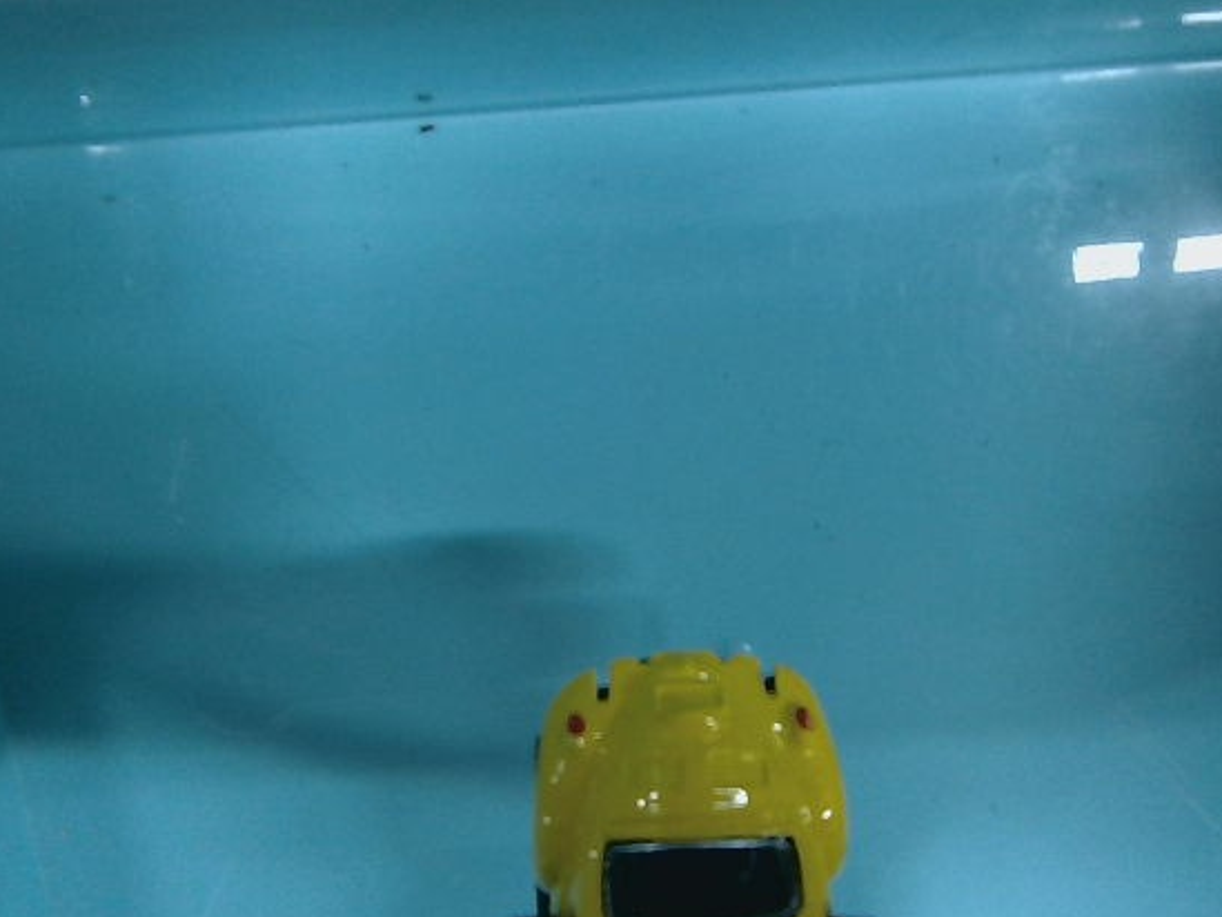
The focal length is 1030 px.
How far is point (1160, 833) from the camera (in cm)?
22.0
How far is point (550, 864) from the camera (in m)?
0.14
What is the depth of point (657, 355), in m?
0.19
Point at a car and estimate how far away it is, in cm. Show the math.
Location: (693, 813)
Edges: (535, 805), (844, 805)
Size in the image = 844 − 535 = 309 px
True size ≈ 4.2 cm
Distance from the camera = focal length × true size ÷ size in the image = 1030 × 4.2 ÷ 309 = 14.0 cm
